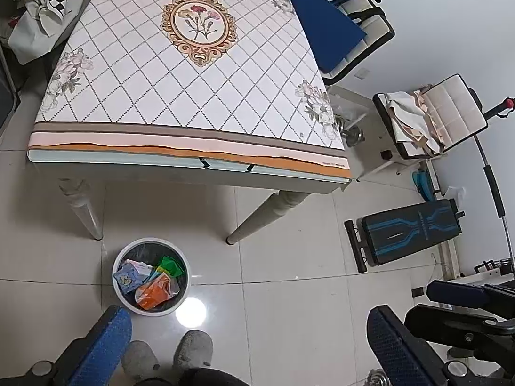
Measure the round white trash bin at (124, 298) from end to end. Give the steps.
True size: about 25.2 cm
Edges: (151, 237), (151, 317)
Size in the image = 317 - 237 = 80 px
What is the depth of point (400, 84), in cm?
177.4
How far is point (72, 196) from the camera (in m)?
0.600
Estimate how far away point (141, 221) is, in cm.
115.1
